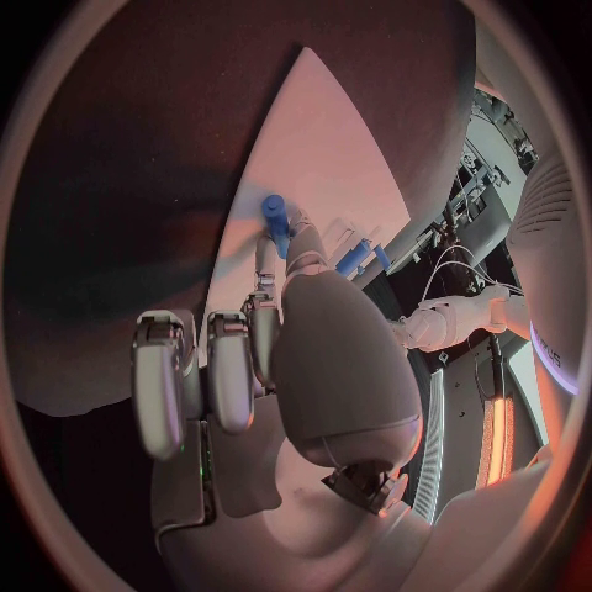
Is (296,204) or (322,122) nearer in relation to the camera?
(322,122)

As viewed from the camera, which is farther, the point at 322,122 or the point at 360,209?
the point at 360,209

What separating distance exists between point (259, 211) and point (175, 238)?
54 millimetres

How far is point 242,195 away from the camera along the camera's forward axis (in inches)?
3.37

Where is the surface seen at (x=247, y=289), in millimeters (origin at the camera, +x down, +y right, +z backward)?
(-5, -45, -170)

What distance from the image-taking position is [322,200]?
0.407ft

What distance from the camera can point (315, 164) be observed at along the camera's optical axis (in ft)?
0.306

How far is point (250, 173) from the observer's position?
7.8 centimetres

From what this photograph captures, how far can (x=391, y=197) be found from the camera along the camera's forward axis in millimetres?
179

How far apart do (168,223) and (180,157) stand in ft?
0.103

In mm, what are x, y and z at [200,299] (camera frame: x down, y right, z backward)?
(2, -82, -138)

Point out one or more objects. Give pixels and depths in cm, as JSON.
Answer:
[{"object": "peg", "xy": [275, 221], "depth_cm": 10.0}]

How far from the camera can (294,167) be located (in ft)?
0.288

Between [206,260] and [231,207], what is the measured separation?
0.130 ft

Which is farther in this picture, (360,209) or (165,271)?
(360,209)

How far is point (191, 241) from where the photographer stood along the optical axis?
0.297 feet

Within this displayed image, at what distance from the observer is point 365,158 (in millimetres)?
108

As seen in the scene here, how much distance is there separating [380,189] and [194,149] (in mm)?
173
